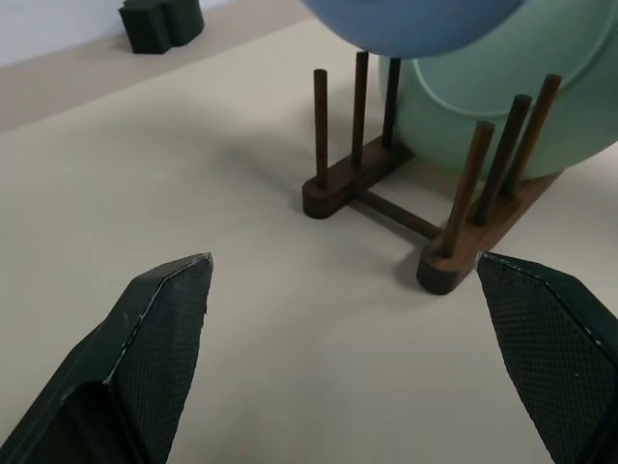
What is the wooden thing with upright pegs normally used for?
Holding plates upright for drying or storage
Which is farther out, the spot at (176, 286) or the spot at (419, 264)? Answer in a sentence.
That's the spot at (419, 264).
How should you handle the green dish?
Grip it gently but securely by the rim and move it slowly so it doesn't knock against anything and chip.
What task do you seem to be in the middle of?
I seem to be putting plates into a wooden rack or taking them out of it.
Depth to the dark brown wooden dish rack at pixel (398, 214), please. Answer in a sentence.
I'd estimate 24.2 cm.
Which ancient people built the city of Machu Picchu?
The Inca built Machu Picchu in the 15th century, high in the Andes of what is now Peru.
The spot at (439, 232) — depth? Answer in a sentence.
It's about 22.7 cm away.
